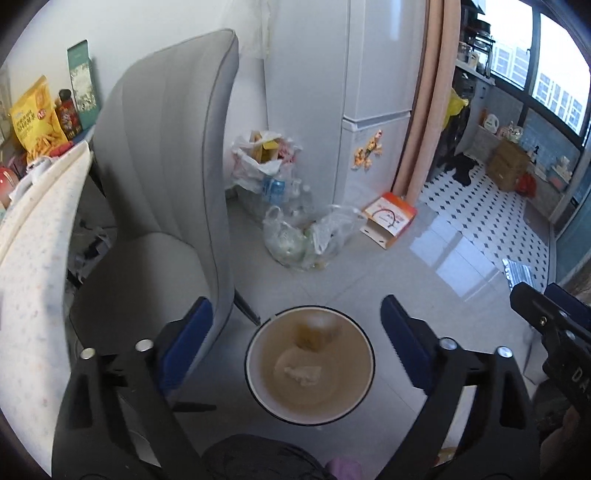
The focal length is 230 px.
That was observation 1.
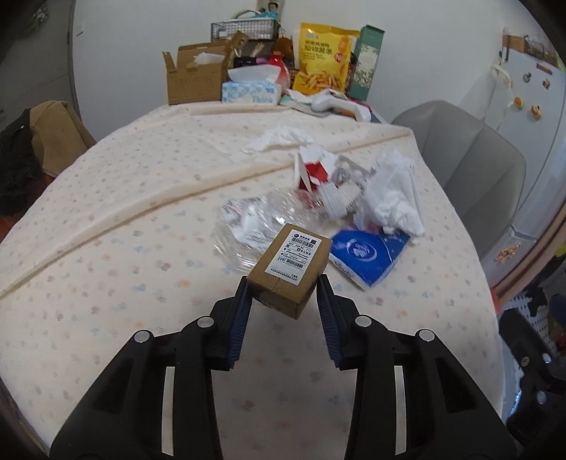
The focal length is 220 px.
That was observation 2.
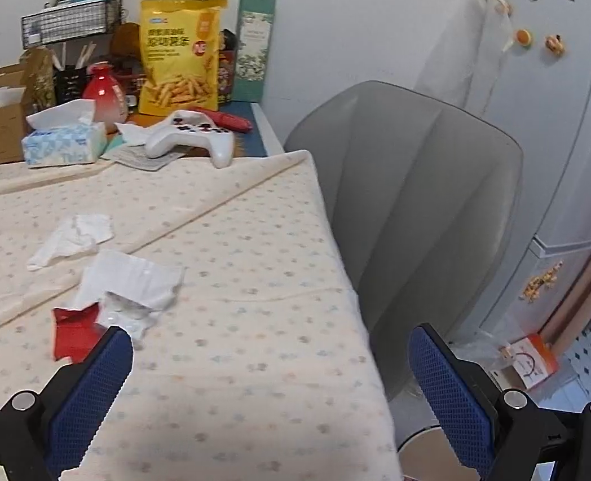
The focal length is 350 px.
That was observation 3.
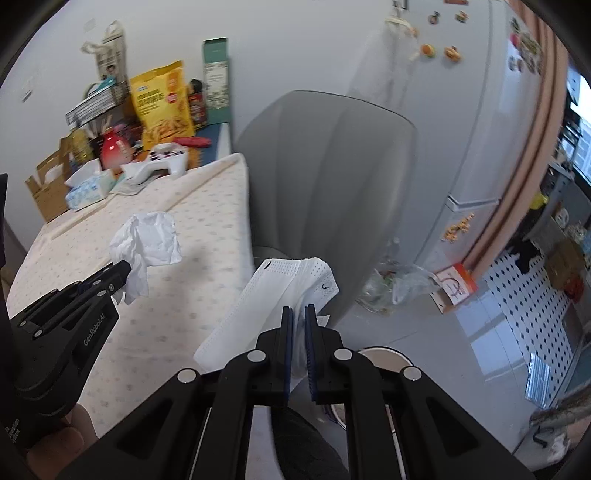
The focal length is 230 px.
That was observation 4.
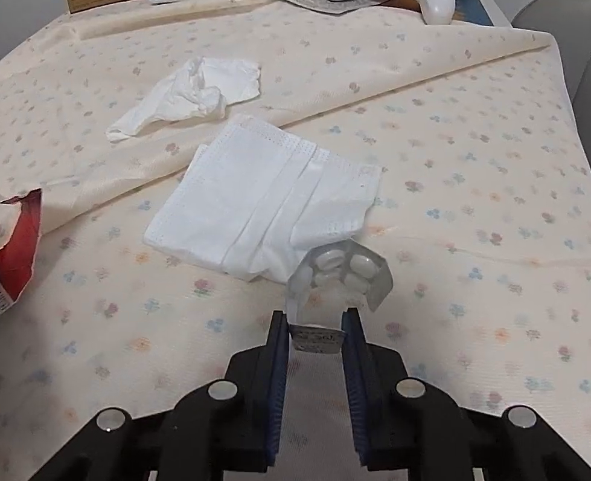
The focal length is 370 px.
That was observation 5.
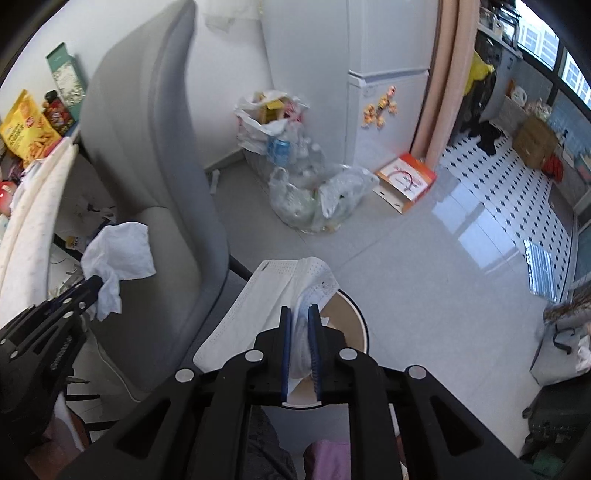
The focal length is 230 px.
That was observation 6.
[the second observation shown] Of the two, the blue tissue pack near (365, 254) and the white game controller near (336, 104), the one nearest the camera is the blue tissue pack.
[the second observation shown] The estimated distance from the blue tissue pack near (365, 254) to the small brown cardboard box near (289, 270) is eight centimetres.
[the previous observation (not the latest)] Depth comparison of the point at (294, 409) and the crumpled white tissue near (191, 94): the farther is the crumpled white tissue near (191, 94).
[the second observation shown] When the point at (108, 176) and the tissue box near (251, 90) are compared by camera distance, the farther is the tissue box near (251, 90).
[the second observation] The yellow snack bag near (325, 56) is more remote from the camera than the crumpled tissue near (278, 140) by twenty-seven centimetres.
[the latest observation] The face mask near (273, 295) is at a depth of fifteen centimetres.
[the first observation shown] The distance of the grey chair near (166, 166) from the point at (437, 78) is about one hundred three centimetres.
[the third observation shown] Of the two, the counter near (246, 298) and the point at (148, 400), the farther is the counter near (246, 298).
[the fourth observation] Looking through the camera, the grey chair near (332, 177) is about forty-seven centimetres away.
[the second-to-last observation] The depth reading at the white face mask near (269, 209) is eighteen centimetres.
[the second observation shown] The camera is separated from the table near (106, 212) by seventeen centimetres.
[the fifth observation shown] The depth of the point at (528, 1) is sixty-one centimetres.
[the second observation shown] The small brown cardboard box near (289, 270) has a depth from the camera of eleven centimetres.
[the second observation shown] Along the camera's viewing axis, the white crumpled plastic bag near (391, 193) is sixteen centimetres out.
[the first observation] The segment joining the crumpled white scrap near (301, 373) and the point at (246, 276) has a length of fifty-one centimetres.
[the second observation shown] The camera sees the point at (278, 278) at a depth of eleven centimetres.
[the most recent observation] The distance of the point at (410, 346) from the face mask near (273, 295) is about seventy-seven centimetres.
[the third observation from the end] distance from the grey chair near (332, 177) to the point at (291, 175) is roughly twelve centimetres
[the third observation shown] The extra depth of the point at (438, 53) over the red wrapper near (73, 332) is seventy-two centimetres.
